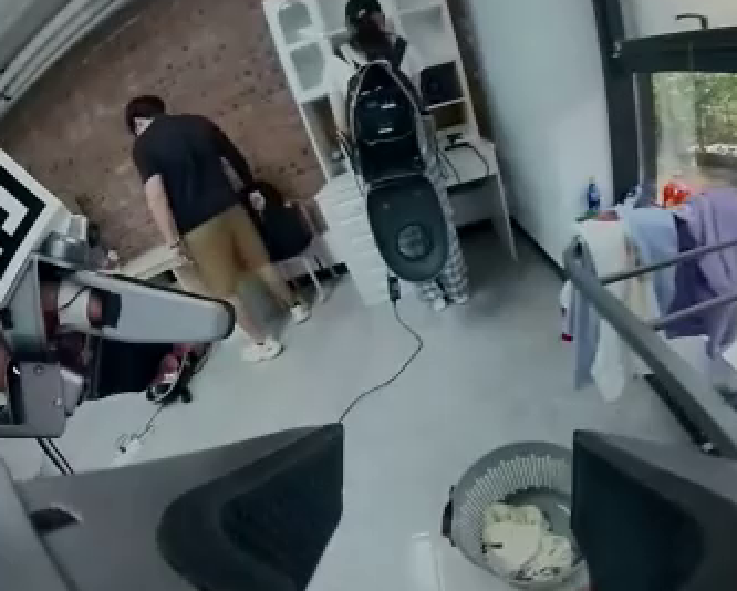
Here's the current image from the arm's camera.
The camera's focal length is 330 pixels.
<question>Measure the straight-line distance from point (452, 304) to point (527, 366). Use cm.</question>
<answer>64.6 cm</answer>
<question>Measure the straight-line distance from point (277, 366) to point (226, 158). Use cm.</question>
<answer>124.9 cm</answer>
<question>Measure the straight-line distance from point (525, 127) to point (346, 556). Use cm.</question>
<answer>193.2 cm</answer>
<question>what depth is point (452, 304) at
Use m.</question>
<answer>1.817 m</answer>
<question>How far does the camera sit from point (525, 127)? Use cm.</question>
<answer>140.1 cm</answer>
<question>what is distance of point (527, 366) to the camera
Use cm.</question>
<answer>124.9 cm</answer>
